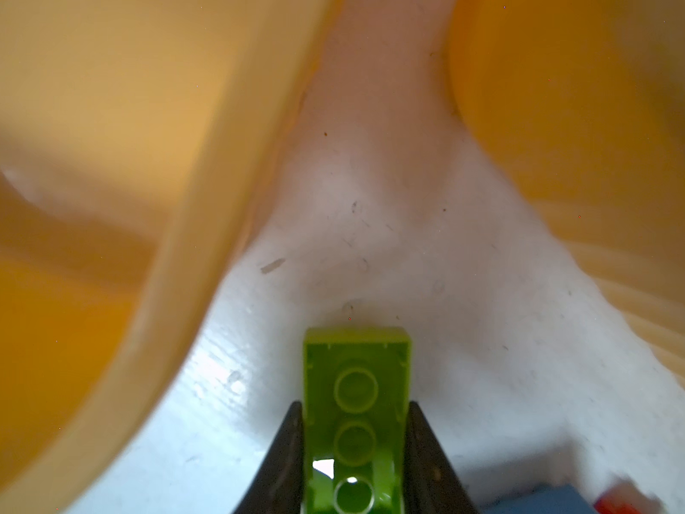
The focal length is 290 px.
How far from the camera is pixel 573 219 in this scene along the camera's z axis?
75mm

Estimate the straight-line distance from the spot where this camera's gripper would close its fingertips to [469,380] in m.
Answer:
0.05

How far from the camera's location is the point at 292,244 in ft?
0.31

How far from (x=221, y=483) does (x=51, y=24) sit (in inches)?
5.47

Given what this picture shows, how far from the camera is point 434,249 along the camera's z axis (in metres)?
0.10

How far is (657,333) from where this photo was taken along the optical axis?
0.282ft

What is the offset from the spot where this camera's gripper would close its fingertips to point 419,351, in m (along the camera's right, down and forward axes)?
(0.025, -0.018, 0.007)

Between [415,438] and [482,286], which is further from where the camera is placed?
[482,286]

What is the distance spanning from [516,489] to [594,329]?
0.214ft

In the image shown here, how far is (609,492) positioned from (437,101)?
158mm

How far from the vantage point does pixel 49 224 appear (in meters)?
0.08

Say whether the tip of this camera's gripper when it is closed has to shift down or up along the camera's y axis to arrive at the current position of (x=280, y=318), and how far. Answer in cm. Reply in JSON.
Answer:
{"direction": "up", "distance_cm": 3.0}

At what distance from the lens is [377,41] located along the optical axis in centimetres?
8.9

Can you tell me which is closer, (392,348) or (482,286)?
(392,348)

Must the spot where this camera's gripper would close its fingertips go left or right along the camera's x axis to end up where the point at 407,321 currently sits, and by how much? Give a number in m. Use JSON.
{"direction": "right", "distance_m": 0.020}

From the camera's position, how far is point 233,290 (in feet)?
0.31

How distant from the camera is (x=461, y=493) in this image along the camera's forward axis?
61 millimetres

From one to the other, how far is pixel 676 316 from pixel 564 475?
0.259 feet

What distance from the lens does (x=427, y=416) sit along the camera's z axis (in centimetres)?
10.5

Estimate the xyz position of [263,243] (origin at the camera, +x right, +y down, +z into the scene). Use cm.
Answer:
(-2.5, -0.4, 9.4)

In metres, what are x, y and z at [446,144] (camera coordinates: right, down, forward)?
(0.035, -0.035, 0.094)

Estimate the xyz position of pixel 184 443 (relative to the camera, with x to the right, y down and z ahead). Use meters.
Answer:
(-0.053, 0.059, 0.101)
